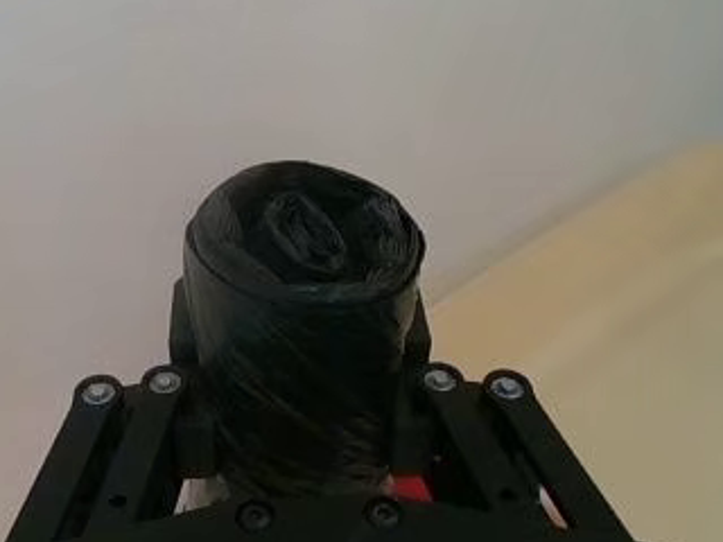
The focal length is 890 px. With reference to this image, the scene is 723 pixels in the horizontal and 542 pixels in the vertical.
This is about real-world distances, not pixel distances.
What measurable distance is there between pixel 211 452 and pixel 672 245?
534mm

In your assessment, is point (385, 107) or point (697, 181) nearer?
point (385, 107)

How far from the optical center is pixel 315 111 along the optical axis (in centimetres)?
44.3

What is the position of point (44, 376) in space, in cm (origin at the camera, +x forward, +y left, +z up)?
(40.1, 14.7, -4.9)

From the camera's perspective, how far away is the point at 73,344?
0.407 metres

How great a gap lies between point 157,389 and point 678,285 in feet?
1.736

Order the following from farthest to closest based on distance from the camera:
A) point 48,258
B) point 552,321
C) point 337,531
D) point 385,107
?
point 552,321 > point 385,107 > point 48,258 > point 337,531

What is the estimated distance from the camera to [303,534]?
113 millimetres

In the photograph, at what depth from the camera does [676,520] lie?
45.4cm

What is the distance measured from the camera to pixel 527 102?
54.8cm

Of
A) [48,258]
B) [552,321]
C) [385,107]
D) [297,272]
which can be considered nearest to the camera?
[297,272]

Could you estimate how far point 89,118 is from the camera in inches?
14.61

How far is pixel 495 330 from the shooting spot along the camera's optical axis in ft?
1.811

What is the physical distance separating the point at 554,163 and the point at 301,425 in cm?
46.1

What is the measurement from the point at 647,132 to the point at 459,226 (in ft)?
0.596

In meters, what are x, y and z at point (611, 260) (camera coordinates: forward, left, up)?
(0.605, -0.163, 0.007)

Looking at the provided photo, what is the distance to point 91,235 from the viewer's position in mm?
394

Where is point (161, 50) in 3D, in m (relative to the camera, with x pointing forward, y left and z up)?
(0.379, 0.088, 0.097)

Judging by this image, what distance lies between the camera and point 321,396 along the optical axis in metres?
0.154

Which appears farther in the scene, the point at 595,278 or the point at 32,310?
the point at 595,278

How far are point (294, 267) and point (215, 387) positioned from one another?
1.03 inches

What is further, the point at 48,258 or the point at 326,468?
the point at 48,258

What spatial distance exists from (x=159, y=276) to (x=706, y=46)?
0.435 meters
